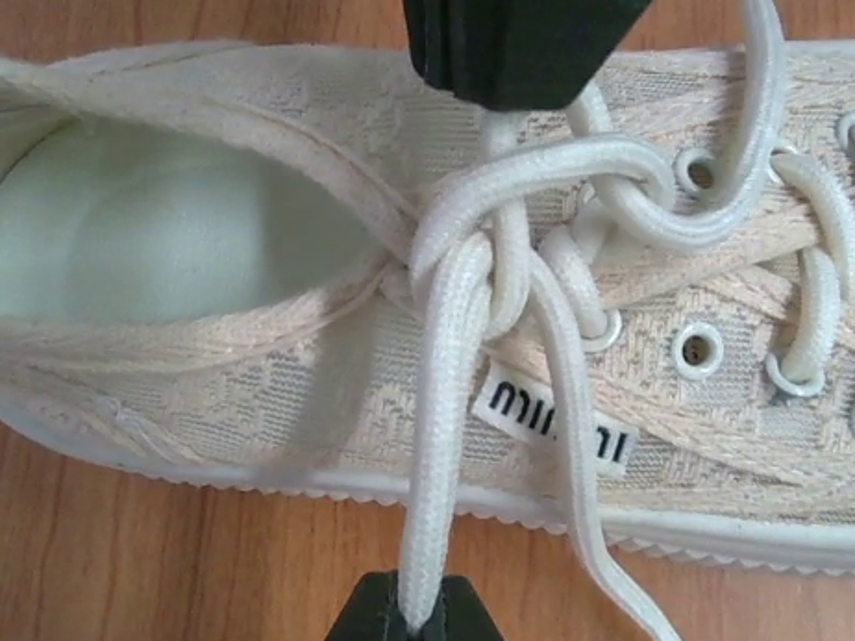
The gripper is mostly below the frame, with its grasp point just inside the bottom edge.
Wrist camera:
the shoe along-axis distance ahead of gripper (cm): 4
pre-approach end effector alignment for the shoe (cm; use signs: + is left and down): +3, -4
